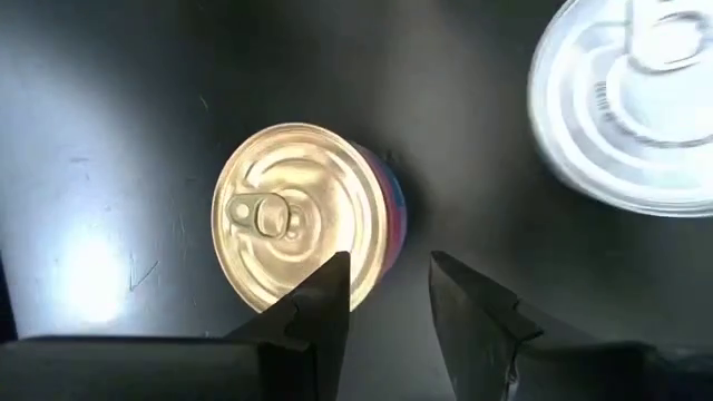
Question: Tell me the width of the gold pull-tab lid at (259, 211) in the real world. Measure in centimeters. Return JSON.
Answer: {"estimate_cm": 1.7}

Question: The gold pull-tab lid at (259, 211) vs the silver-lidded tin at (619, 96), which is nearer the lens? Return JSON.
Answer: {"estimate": "silver-lidded tin"}

